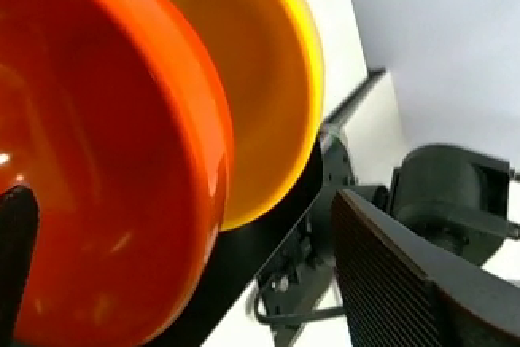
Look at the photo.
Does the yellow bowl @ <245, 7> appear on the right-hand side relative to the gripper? yes
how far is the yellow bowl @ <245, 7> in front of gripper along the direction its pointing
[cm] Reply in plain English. Still 7.6 centimetres.
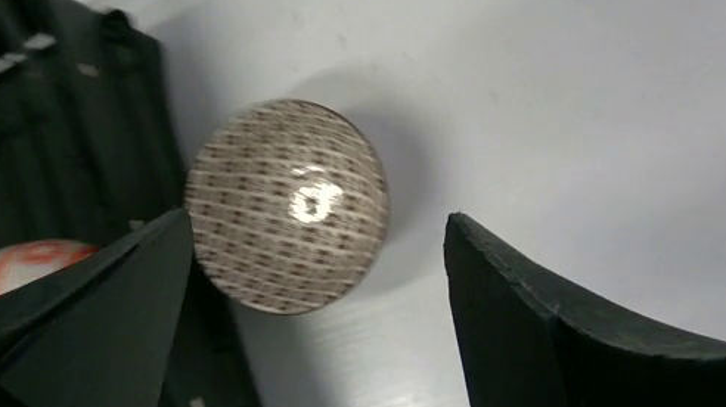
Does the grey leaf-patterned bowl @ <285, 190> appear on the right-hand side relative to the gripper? no
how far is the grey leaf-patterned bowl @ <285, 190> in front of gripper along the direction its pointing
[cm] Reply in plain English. Still 13.1 centimetres.
